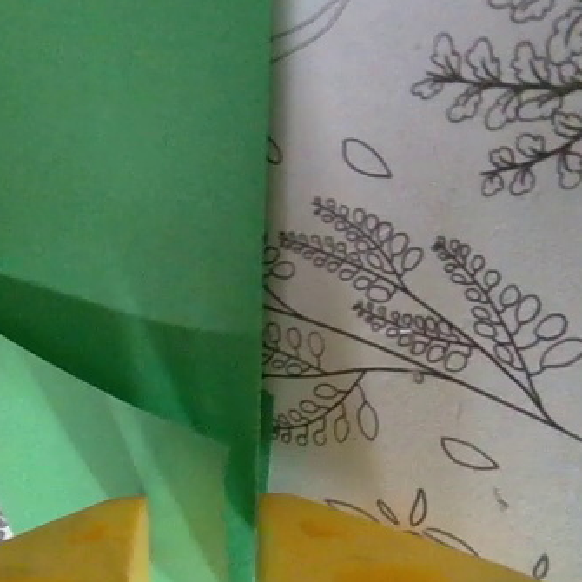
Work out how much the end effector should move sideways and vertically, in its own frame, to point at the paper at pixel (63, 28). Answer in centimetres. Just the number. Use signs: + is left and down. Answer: [2.1, -6.1]
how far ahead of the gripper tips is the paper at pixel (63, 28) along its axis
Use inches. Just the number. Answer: 1.6
